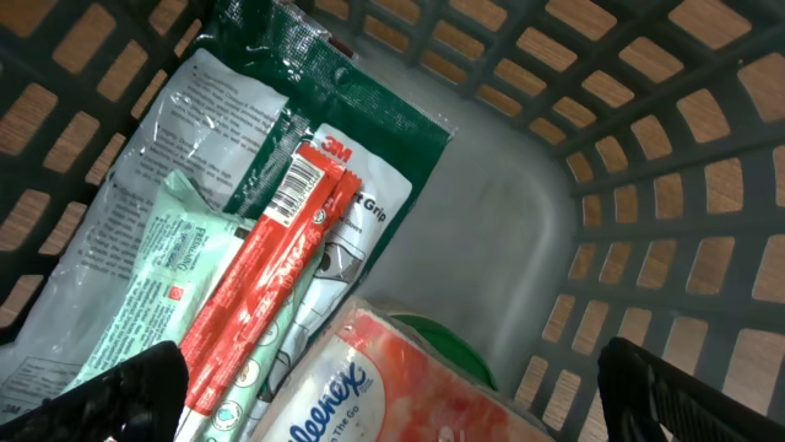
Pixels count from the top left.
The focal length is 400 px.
Query: How far ahead, along the approach direction, is the basket near x=593, y=227 from the gripper fingers (centimetres)? Roughly is fine. Don't use digits.
Result: twelve centimetres
Query: Can you tell me the distance from the gripper's fingers to the pale green packet near x=191, y=240 (centimetres)? Roughly is fine. Don't use digits.
Result: twelve centimetres
Query: Is the closest approach of the TCP's axis to the basket near x=593, y=227 within 5 centimetres?
Result: nope
